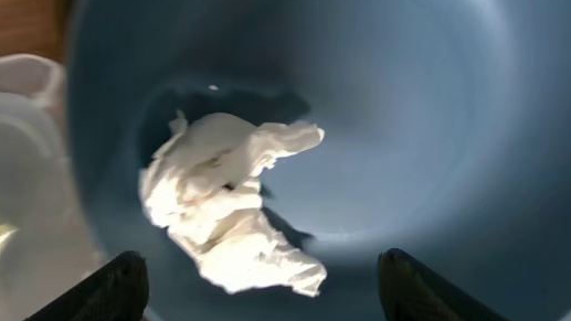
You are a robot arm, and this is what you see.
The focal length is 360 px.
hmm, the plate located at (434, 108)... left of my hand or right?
Right
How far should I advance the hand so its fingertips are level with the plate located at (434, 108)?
3.3 in
